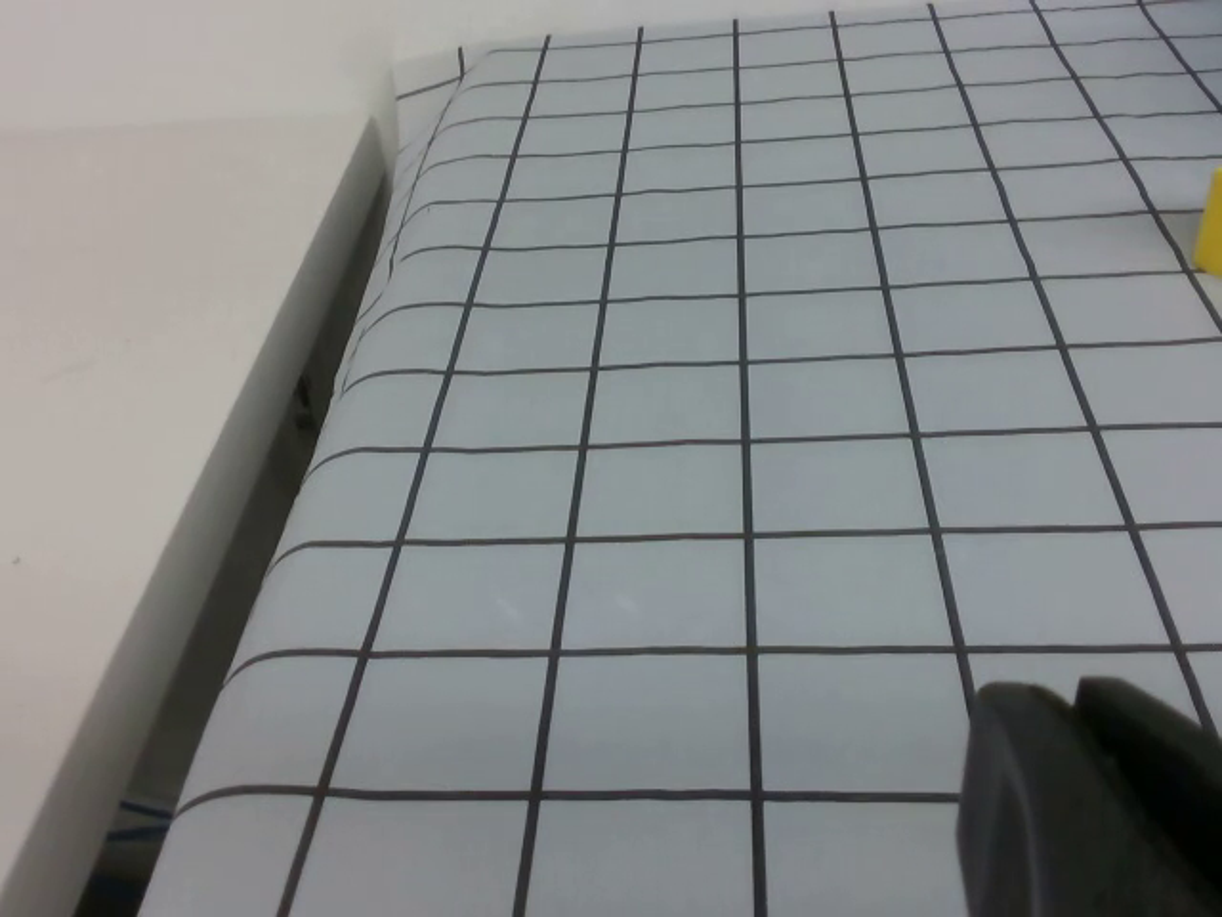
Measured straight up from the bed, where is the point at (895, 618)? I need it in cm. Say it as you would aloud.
zero centimetres
